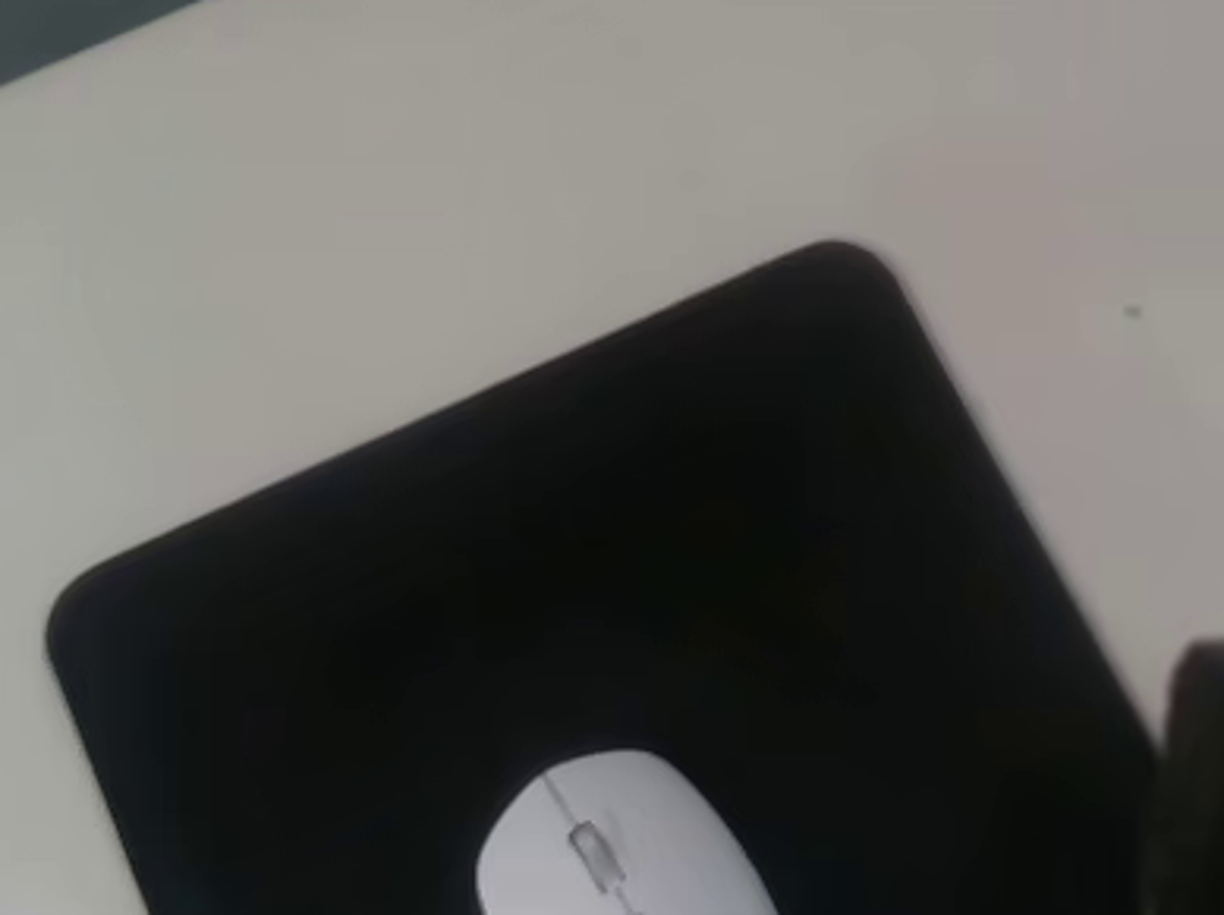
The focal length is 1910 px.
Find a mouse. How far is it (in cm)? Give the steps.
Location: (649, 910)
Endpoints: (476, 878), (759, 878)
Apparent size = 759 - 476 = 283 px
True size ≈ 6.6 cm
Distance = focal length × true size / apparent size = 1910 × 6.6 / 283 = 44.5 cm
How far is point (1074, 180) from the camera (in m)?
0.512
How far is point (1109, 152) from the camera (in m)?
0.514
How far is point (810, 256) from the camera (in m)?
0.503
